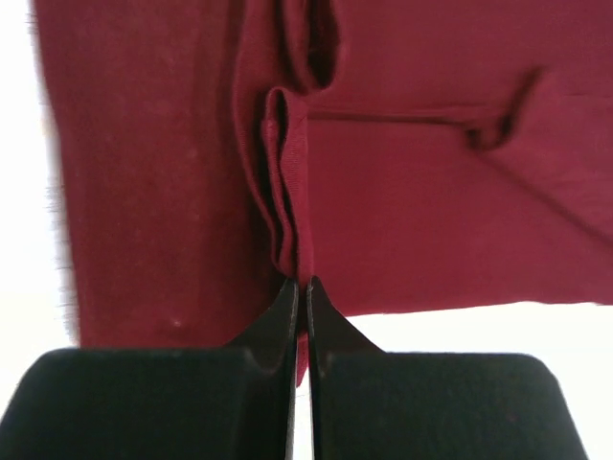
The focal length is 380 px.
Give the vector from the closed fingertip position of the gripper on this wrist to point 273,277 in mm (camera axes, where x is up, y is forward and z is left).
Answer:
(-4, 53, 16)

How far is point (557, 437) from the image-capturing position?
0.03 metres

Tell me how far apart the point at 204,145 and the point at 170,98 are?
26 millimetres

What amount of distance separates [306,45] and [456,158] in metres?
0.12

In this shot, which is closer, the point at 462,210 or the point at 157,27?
the point at 157,27

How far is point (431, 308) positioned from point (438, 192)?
0.260 feet

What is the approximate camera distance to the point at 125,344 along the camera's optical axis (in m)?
0.19

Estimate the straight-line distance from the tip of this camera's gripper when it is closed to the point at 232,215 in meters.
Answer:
0.06

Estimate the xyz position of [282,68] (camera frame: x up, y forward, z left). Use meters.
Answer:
(0.081, 0.183, 0.012)

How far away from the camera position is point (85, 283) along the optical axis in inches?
7.18

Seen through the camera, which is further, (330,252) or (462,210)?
(462,210)

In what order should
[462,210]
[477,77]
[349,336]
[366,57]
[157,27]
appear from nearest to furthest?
[349,336]
[157,27]
[366,57]
[477,77]
[462,210]

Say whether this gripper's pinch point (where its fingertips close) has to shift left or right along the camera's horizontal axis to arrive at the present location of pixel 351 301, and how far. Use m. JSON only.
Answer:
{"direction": "right", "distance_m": 0.029}

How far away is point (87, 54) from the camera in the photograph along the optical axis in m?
0.16

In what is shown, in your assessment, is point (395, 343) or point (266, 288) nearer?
point (266, 288)

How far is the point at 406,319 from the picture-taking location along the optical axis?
25.5 centimetres

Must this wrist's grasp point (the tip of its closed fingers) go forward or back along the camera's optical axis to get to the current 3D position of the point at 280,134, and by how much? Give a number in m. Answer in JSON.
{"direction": "forward", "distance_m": 0.022}

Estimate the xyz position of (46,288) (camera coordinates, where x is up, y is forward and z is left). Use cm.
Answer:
(-2.7, 18.2, 12.8)

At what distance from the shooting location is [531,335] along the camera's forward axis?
301mm

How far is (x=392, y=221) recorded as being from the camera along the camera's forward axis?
0.761 feet

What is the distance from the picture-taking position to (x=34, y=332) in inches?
7.29

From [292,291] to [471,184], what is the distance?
17.5 cm

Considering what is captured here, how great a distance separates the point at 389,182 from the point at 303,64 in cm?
8.5

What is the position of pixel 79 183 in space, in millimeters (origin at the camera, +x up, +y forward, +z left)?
(23, 172, 105)

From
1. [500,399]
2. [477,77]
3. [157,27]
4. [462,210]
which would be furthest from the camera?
[462,210]

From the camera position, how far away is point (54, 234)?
178mm

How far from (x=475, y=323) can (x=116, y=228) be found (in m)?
0.25
